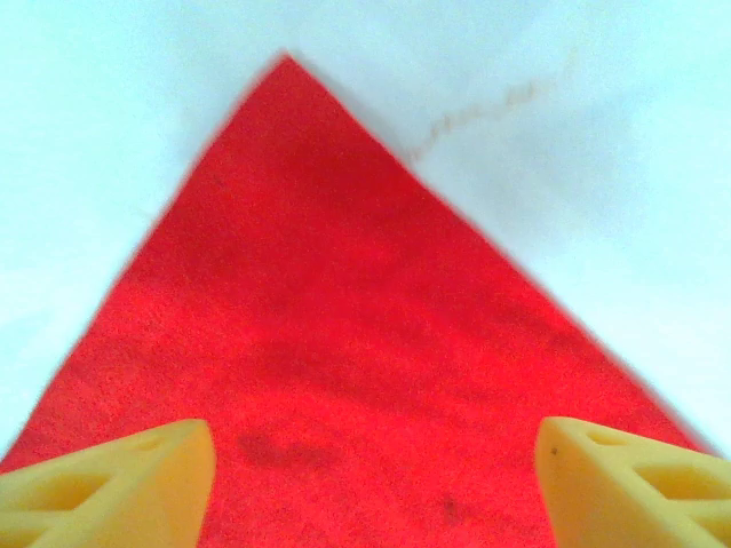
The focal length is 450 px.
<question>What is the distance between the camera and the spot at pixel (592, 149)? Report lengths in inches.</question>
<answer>Around 5.2 in</answer>
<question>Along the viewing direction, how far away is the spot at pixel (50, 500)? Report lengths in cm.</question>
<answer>Around 6.8 cm</answer>
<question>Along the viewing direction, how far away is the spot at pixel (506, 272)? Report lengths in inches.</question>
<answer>Around 5.3 in</answer>
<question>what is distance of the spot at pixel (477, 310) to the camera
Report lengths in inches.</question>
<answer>Around 5.3 in</answer>
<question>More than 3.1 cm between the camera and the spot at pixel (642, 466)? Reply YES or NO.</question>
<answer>YES</answer>
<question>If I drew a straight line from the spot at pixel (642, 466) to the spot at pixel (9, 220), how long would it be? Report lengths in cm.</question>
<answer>Around 15.9 cm</answer>
